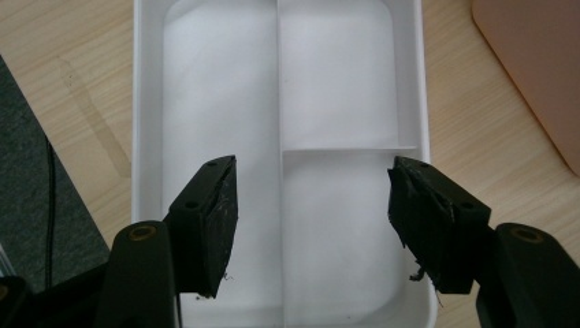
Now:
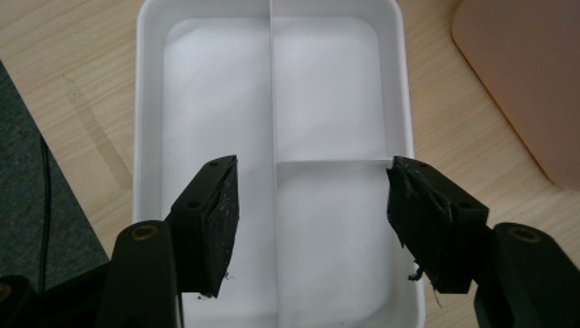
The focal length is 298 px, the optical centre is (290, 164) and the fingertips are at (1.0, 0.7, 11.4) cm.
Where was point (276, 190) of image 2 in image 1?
[282, 179]
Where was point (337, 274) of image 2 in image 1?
[344, 267]
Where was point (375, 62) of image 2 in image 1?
[389, 44]
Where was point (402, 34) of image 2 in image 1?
[420, 17]
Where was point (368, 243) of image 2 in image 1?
[377, 236]
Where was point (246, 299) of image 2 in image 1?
[250, 293]
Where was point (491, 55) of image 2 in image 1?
[516, 36]
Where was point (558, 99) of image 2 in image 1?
out of view
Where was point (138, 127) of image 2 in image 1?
[137, 117]
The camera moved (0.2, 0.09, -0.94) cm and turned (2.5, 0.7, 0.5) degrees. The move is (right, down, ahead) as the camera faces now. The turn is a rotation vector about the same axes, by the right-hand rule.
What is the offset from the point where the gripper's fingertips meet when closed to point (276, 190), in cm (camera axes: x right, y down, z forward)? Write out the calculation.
In image 1: (282, 179)
Lens distortion: small
Corrected for the turn = (282, 179) rotated by (-2.5, -0.7, -0.5) degrees = (279, 192)
Shift in x = 279 - 276 = 3 px, too small to triangulate
Depth by eye ≈ 18.9 cm
Right of the camera = (x - centre x) * depth / focal length = (276 - 290) * 18.9 / 298 = -0.9 cm
Down from the camera = (y - centre y) * depth / focal length = (190 - 164) * 18.9 / 298 = 1.6 cm
From the fingertips = (right, down, depth) - fingertips = (-0.9, 1.6, 18.9) - (1.0, 0.7, 11.4) = (-1.9, 0.9, 7.5) cm
Between the fingers? no
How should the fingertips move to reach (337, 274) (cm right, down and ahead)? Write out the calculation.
In image 1: (344, 267)
Lens distortion: small
Corrected for the turn = (344, 267) rotated by (-2.5, -0.7, -0.5) degrees = (342, 281)
Shift in y = 281 - 274 = 7 px, too small to triangulate
Depth by eye ≈ 18.9 cm
Right of the camera = (x - centre x) * depth / focal length = (337 - 290) * 18.9 / 298 = 3.0 cm
Down from the camera = (y - centre y) * depth / focal length = (274 - 164) * 18.9 / 298 = 7.0 cm
From the fingertips = (right, down, depth) - fingertips = (3.0, 7.0, 18.9) - (1.0, 0.7, 11.4) = (2.0, 6.3, 7.5) cm
Between the fingers? no
